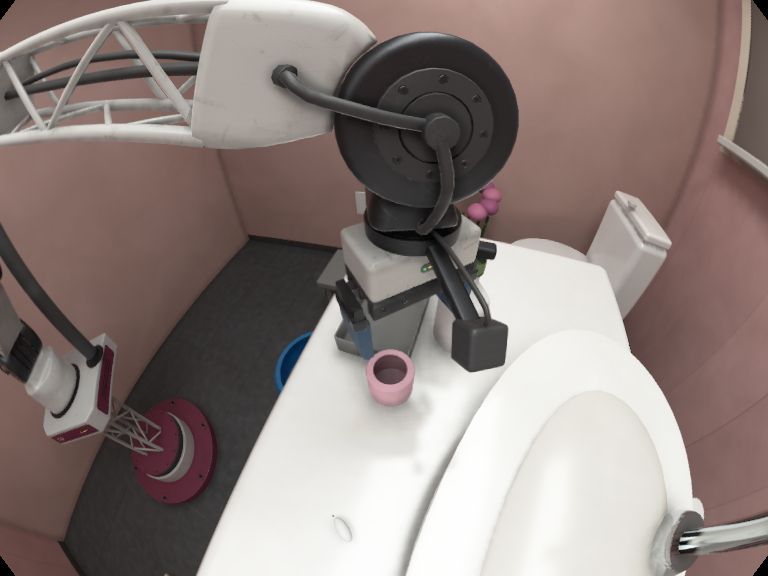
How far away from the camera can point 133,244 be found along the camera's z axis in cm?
111.0

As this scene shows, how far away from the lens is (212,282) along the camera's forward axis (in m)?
1.781

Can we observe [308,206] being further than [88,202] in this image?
Yes

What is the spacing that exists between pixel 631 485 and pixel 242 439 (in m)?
1.359

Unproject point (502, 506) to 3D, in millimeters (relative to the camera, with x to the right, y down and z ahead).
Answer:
(103, 189, 178)

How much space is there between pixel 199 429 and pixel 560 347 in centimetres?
143.5

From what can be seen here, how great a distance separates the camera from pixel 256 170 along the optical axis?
1.602 m

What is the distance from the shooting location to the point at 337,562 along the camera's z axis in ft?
0.680

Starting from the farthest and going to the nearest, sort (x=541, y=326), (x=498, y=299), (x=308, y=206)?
(x=308, y=206), (x=498, y=299), (x=541, y=326)

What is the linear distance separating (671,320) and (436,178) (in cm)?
159.6

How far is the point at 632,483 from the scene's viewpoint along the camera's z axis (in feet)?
0.473

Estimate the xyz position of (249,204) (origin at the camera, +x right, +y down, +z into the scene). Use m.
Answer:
(-0.980, -0.609, 1.835)

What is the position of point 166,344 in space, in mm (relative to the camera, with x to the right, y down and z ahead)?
(-1387, 360, 1401)

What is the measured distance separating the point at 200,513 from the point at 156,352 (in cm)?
104.7

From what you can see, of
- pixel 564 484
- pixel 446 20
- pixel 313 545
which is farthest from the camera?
pixel 446 20

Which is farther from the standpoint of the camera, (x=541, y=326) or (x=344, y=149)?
(x=541, y=326)

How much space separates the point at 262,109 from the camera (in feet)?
0.322

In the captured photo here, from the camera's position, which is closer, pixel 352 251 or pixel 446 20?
pixel 352 251

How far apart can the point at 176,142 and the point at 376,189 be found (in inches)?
4.24

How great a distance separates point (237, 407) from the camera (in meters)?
1.158

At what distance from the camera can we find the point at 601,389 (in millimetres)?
243

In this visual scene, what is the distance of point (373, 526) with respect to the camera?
0.792ft

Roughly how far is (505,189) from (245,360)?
1.604 meters
